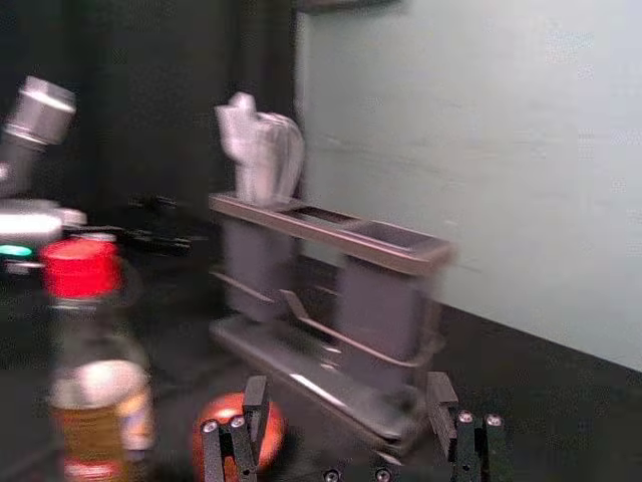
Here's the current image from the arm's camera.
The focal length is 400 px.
Given the bottle located at <98, 401> and the point at <600, 79>, return the one closer to the camera. Return JSON.
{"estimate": "bottle located at <98, 401>"}
Is the point at <219, 406> more remote from the camera than the point at <157, 102>? Return JSON.
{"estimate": false}
Distance of the point at <145, 437> from camera < 20 in? Return JSON.
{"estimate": true}
So how far away from us is the point at <437, 463> in this picture in inches? Return JSON.
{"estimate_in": 11.7}
Distance of the bottle located at <98, 401> relative to the point at <600, 79> in inches? Return JSON.
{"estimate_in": 30.6}
distance camera the point at <303, 101>
(Unit: inches) Return JSON.
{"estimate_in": 38.9}
Give me the depth of the point at <358, 447>. (Unit: inches) Return JSON.
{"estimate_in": 12.2}
